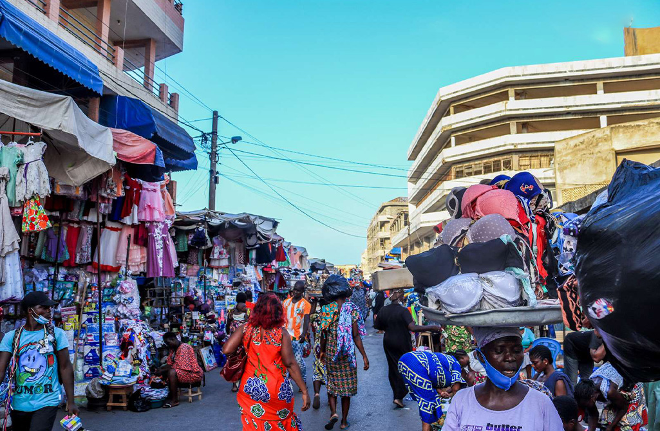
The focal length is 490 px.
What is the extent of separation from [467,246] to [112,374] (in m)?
7.27

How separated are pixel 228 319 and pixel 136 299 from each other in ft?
6.08

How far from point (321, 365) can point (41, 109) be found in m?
5.38

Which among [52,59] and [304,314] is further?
[304,314]

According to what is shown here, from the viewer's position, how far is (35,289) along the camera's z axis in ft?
25.2

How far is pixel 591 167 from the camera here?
874 inches

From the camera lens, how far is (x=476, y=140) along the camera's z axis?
126 ft

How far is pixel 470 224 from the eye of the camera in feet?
9.80

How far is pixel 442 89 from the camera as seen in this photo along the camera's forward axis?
38.1 meters

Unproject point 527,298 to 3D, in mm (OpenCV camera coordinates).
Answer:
(947, 401, 2365)

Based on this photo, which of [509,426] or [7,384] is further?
[7,384]

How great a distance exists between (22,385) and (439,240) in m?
3.79

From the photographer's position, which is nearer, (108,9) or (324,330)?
(324,330)

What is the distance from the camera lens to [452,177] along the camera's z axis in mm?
38125

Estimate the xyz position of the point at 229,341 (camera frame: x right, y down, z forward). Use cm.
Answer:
(-97, 122, 476)

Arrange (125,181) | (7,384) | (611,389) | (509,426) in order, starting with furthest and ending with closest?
(125,181)
(7,384)
(611,389)
(509,426)

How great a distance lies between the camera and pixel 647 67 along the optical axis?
3344 cm

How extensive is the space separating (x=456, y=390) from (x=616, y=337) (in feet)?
8.62

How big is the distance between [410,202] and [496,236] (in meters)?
51.1

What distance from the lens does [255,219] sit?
1439 cm

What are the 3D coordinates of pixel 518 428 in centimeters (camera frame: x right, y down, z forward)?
(89, 102, 234)

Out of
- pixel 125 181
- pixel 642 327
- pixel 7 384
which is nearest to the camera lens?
pixel 642 327

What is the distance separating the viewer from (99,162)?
727 centimetres
